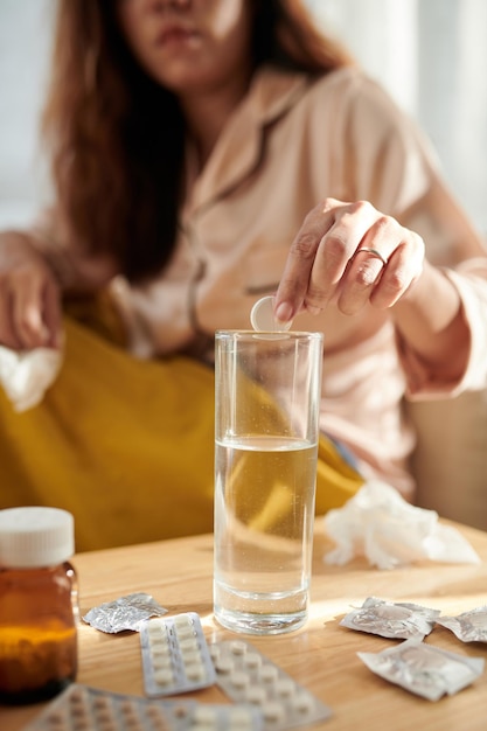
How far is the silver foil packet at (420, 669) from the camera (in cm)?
48.6
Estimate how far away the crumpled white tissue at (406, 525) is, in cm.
74.0
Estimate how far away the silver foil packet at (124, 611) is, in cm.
58.1
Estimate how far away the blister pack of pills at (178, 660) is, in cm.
50.0
